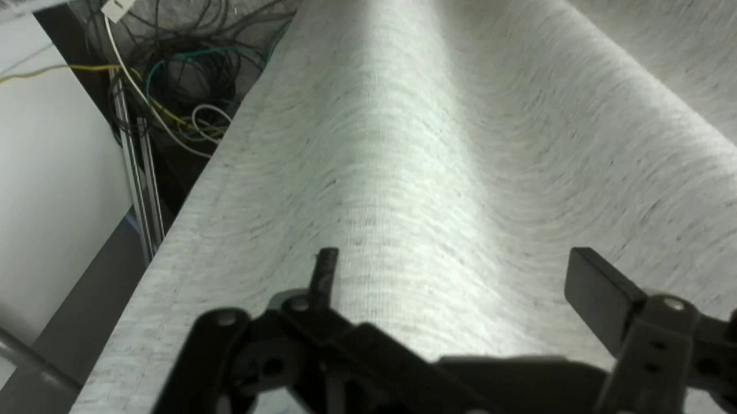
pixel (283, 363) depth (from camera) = 4.5 inches
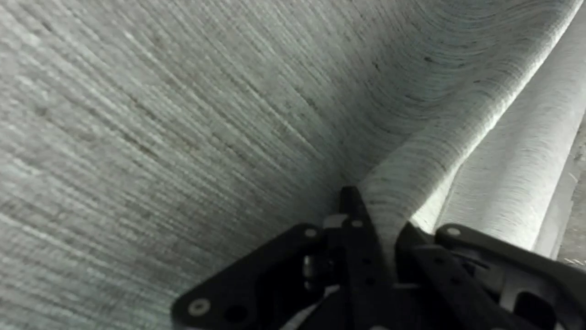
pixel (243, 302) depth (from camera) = 3.5 inches
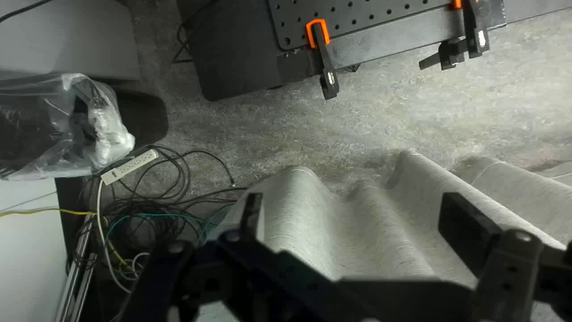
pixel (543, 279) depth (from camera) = 4.4 inches
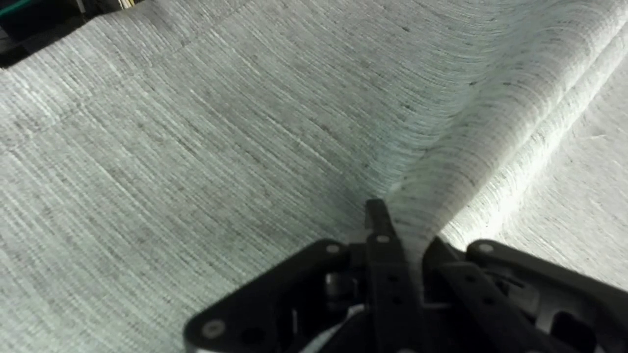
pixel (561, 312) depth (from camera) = 4.0 inches
